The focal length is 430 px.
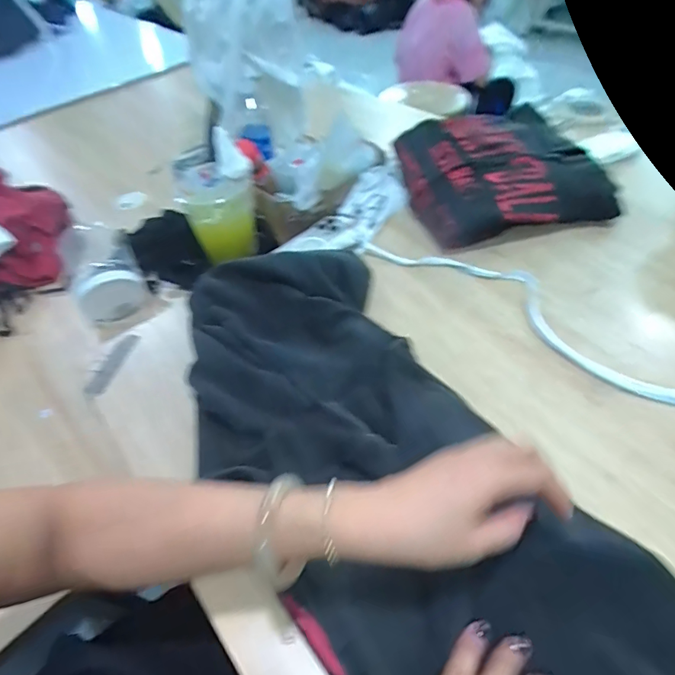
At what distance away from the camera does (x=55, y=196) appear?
0.78 meters

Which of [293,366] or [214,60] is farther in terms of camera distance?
[214,60]

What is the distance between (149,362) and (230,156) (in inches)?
13.14

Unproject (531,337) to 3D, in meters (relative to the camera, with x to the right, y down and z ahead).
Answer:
(0.241, 0.000, 0.540)

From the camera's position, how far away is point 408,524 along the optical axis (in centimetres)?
27.6

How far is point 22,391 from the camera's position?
1.918 feet

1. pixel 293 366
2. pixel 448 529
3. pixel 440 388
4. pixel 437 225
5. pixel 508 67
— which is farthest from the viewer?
pixel 508 67

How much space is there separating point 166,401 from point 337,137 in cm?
46.4

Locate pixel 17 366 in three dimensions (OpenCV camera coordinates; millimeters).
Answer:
(-451, 40, 612)

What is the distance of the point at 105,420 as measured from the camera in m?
0.53

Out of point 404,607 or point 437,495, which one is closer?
point 437,495

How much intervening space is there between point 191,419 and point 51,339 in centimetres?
30.8

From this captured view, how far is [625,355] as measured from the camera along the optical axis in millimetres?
554

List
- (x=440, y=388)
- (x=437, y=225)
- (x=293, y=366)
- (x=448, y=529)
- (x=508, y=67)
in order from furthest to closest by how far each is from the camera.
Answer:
1. (x=508, y=67)
2. (x=437, y=225)
3. (x=293, y=366)
4. (x=440, y=388)
5. (x=448, y=529)

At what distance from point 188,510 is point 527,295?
49.6 centimetres

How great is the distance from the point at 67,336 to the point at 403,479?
575 mm

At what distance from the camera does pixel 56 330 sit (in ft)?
2.17

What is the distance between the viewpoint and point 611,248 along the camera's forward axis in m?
0.64

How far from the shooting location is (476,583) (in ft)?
1.14

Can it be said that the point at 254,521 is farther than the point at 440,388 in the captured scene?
No

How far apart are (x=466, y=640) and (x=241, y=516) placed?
0.647 feet

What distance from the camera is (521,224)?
0.66m

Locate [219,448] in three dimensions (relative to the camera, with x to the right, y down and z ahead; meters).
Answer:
(-0.130, 0.122, 0.479)
